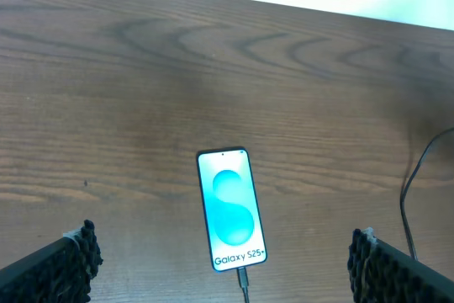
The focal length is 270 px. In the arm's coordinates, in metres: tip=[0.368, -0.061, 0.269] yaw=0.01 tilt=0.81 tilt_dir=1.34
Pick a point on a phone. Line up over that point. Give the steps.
Phone: at (236, 240)
Spot straight below the gripper: (173, 244)
Gap right in the picture ≈ 0.080 m
Gap up in the picture ≈ 0.006 m
Picture right, in the arm's axes = (cos(yaw), sin(yaw)) = (cos(0.01), sin(0.01)) = (1.000, 0.010)
Picture up, in the arm's axes = (-sin(yaw), cos(yaw)) = (-0.010, 1.000)
Move = gap right × picture right + gap up × picture up = 0.080 × (1.000, 0.010) + 0.006 × (-0.010, 1.000) = (0.080, 0.007) m
New position = tip + move = (0.368, -0.061) + (0.080, 0.007) = (0.448, -0.054) m
Length of the move = √(0.080² + 0.007²) = 0.080 m
Lined up before the move (within 0.02 m)? 0.080 ≥ 0.02, so no
